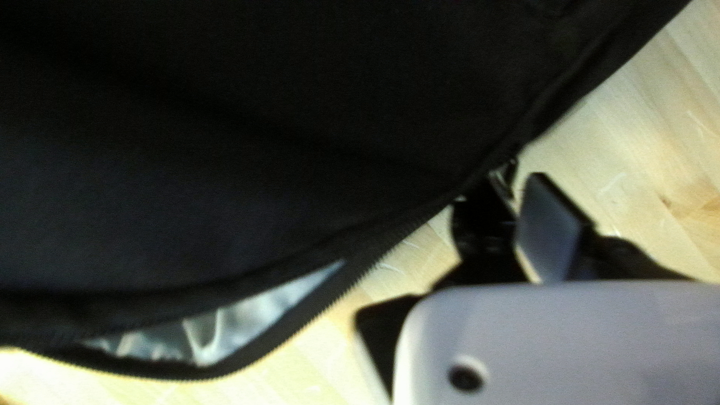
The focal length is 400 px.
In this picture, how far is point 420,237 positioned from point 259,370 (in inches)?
5.19

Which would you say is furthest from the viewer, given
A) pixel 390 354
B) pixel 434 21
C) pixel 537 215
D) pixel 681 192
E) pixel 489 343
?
pixel 681 192

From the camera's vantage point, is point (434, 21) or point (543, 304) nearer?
point (543, 304)

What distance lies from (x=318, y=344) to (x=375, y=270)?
0.196 feet

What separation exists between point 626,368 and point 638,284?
0.024m

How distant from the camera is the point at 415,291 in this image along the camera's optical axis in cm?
24.0

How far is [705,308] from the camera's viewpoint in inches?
2.93

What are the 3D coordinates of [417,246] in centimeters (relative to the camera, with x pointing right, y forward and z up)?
(3.9, 23.7, -3.0)

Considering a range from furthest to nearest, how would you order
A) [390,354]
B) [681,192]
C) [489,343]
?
1. [681,192]
2. [390,354]
3. [489,343]

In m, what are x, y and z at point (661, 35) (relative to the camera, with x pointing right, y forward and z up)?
(0.172, 0.220, 0.091)

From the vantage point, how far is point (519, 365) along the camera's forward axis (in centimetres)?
6.4

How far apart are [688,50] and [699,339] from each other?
8.88 inches

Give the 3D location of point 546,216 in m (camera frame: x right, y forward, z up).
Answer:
(0.064, 0.131, -0.006)

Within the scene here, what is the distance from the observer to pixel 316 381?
249 mm

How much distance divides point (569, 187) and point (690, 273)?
0.090 metres

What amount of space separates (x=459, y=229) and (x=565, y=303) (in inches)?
2.81

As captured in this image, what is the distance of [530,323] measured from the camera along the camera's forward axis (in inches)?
2.81

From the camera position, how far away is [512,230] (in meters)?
0.119

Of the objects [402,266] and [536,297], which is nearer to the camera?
[536,297]

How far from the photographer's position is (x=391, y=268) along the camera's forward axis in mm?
239

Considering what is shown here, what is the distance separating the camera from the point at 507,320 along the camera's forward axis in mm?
72

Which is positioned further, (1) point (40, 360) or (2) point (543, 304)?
(1) point (40, 360)

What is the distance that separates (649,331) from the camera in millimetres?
70
